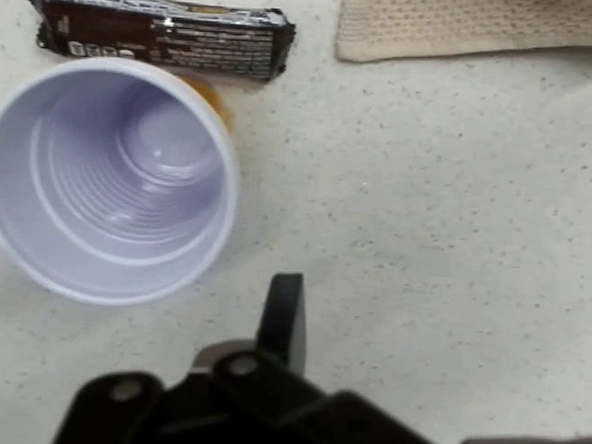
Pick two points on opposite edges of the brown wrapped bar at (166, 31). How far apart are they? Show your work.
True size ≈ 12.3 cm
Endpoints: (39, 15), (290, 48)
Size in pixels = √((290 - 39)² + (48 - 15)²) = 253 px
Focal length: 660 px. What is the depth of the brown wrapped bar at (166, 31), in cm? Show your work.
Depth = focal length × true size / size in pixels = 660 × 12.3 / 253 = 32.1 cm
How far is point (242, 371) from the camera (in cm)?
11.4
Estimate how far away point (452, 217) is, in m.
0.39
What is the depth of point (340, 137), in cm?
37.3
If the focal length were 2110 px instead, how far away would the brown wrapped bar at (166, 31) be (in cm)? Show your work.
Depth = focal length × true size / size in pixels = 2110 × 12.3 / 253 = 102.6 cm
